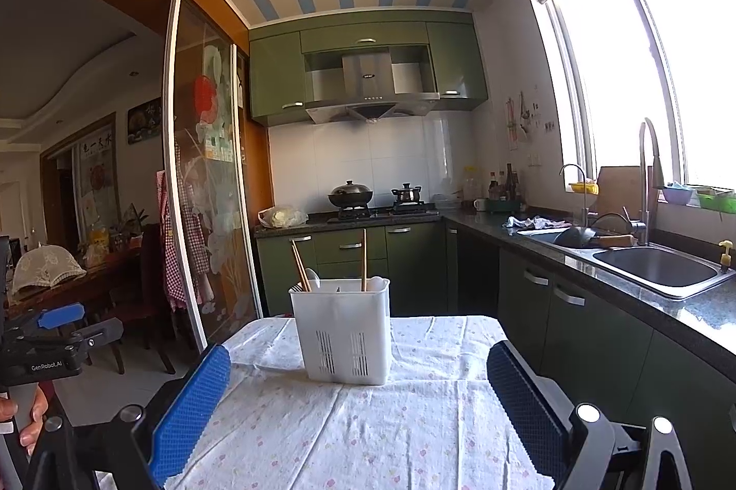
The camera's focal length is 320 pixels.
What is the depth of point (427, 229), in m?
2.013
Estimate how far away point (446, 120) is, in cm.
237.1
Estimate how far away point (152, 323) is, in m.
1.683
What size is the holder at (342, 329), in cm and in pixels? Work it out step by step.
Physical size ~ 16.2 cm
Opposite edges: (339, 279), (342, 382)
Size in pixels = sqrt((342 - 339)**2 + (382 - 279)**2) = 103 px
